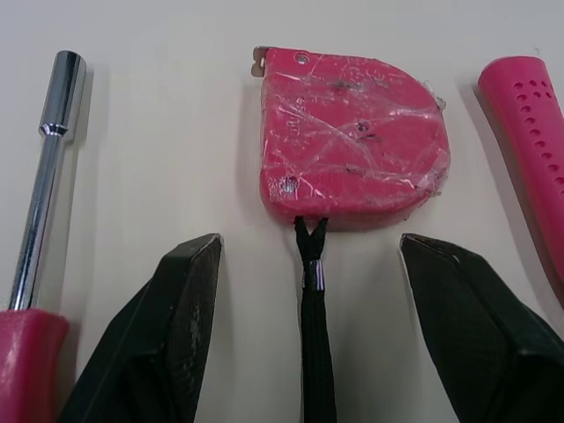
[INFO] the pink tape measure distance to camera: 105 millimetres
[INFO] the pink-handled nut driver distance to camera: 102 millimetres
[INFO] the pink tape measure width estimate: 58 millimetres
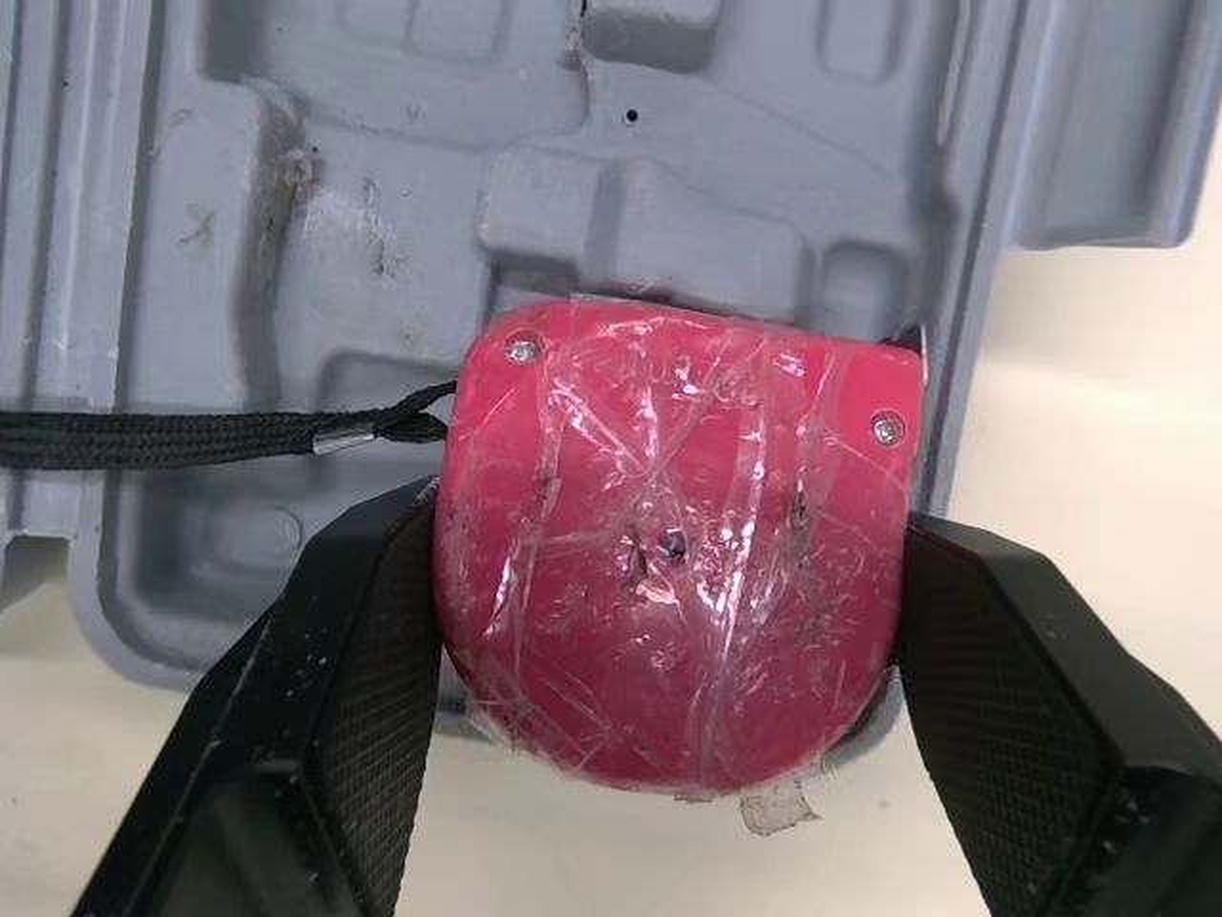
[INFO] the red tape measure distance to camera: 83 millimetres
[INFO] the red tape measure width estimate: 55 millimetres
